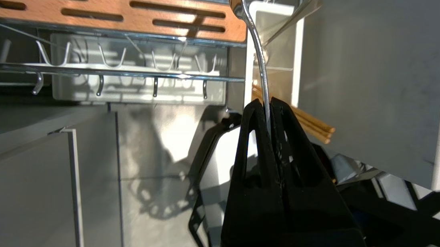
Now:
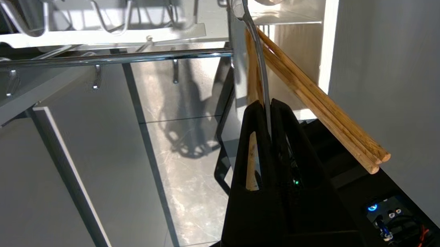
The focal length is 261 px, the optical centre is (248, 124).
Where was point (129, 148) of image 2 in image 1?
[108, 197]
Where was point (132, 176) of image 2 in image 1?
[106, 224]
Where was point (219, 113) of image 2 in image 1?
[193, 173]
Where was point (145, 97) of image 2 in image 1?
[125, 154]
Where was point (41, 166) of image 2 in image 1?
[61, 176]
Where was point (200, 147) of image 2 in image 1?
[170, 207]
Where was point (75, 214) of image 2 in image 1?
[70, 233]
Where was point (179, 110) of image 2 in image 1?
[154, 169]
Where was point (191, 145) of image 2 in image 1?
[161, 205]
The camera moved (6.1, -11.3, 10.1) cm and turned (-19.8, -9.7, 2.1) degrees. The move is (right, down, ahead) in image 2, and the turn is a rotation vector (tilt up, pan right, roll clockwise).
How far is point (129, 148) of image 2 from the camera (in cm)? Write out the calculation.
Match in image 1: (108, 197)
Lens distortion: small
Corrected for the turn = (108, 197) rotated by (19.8, 9.7, -2.1) degrees = (166, 107)
Parallax in y = 107 - 148 = -41 px
Pixels from centre = 107 - 124 = -17 px
Depth = (focal length × move down - pixels from centre × move ahead) / parallax = (261 × (-11.3) - (-17) × 10.1) / (-41) = (-2949.3 - (-171.7)) / (-41) = -2777.6 / (-41) = 67.7 cm
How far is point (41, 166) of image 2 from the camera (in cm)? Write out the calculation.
Match in image 1: (61, 176)
Lens distortion: small
Corrected for the turn = (61, 176) rotated by (19.8, 9.7, -2.1) degrees = (123, 89)
Parallax in x = 123 - 41 = 82 px
Pixels from centre = 123 - 248 = -125 px
Depth = (focal length × move right - pixels from centre × move ahead) / parallax = (261 × 6.1 - (-125) × 10.1) / 82 = (1592.1 - (-1262.5)) / 82 = 2854.6 / 82 = 34.8 cm
